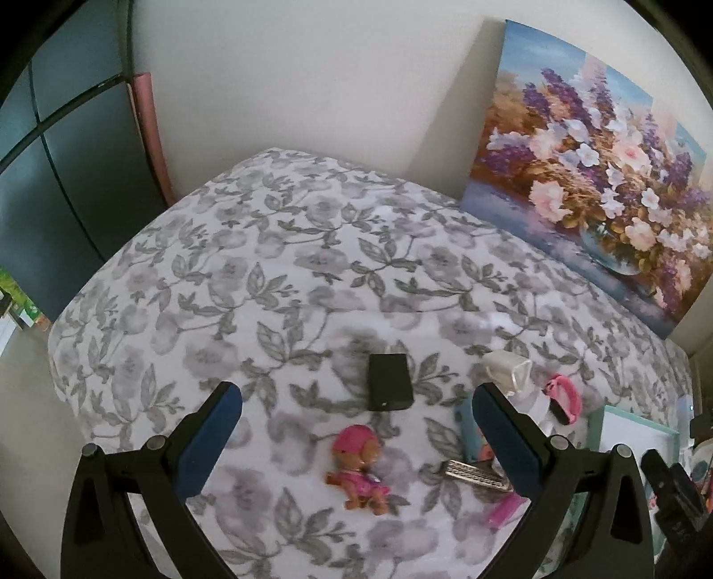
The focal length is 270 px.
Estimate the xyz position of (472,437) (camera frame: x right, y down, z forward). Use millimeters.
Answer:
(112, 126, 224)

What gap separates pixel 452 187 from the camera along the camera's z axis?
1.675 feet

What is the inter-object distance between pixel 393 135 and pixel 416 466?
1.906ft

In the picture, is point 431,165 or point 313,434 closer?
point 313,434

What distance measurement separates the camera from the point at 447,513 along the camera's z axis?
0.632 ft

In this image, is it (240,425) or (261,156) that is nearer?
(240,425)

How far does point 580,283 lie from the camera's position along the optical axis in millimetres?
377

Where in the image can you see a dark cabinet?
(53, 169)

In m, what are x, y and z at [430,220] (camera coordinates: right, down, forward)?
(0.128, -0.145, 0.438)

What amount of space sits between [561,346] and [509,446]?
0.326 meters

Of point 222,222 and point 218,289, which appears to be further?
point 222,222

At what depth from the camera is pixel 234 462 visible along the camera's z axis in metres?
0.213

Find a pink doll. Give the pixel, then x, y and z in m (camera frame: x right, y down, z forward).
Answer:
(358,468), at (0.003, 0.136, 0.201)

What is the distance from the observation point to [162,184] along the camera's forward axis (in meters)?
1.056

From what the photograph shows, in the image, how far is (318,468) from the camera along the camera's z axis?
21.9cm

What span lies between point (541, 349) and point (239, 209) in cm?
52.7

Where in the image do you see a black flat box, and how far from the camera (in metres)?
(388, 387), 0.243 metres

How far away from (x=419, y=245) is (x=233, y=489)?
15.56 inches

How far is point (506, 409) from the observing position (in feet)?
0.277

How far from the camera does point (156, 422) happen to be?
0.730 ft

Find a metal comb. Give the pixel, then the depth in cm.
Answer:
[474,475], 19.8 cm
